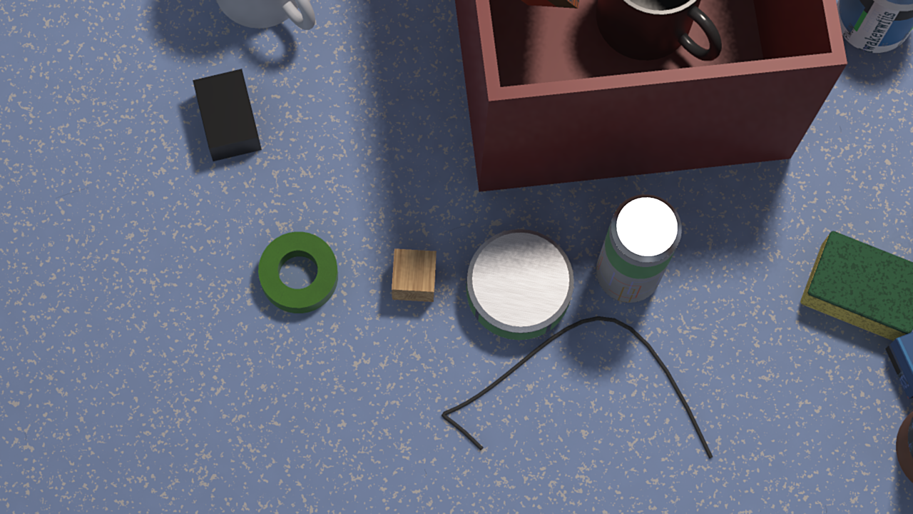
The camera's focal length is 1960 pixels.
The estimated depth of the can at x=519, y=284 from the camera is 1.55 m.
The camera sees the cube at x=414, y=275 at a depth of 1.55 m.
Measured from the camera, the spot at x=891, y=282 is 1.56 m away.
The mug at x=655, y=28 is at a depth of 1.57 m.
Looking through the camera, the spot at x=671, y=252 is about 1.46 m away.
